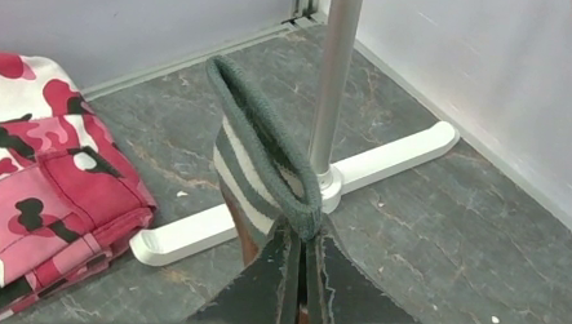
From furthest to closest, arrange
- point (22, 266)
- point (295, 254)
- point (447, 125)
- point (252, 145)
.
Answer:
point (447, 125) > point (22, 266) > point (252, 145) > point (295, 254)

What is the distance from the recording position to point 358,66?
74.3cm

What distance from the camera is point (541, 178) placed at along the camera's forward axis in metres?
0.610

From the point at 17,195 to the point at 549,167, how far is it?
0.543 meters

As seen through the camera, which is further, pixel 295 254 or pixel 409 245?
pixel 409 245

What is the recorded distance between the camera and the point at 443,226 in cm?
56.7

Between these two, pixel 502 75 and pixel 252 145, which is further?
pixel 502 75

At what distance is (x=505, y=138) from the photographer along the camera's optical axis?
640mm

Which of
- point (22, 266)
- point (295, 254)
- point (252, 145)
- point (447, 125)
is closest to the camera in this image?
point (295, 254)

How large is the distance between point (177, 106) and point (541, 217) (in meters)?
0.429

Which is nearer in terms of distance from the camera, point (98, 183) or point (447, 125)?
point (98, 183)

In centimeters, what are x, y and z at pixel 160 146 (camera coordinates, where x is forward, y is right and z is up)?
(62.1, -13.7, 1.7)

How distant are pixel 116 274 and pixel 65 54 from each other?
1.071 ft

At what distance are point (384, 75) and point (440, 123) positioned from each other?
125mm

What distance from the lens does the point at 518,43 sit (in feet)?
1.910

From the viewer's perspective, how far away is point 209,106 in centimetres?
67.0

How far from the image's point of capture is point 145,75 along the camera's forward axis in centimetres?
71.8

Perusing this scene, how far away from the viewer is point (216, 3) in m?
0.779

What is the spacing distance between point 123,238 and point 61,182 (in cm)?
8.1

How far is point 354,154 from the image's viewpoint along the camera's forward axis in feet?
2.073

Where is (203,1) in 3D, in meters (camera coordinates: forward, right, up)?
(0.766, -0.111, 0.219)

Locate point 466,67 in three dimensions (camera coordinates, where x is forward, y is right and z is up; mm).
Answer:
(653, 215, 112)

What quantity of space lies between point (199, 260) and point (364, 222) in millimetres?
168
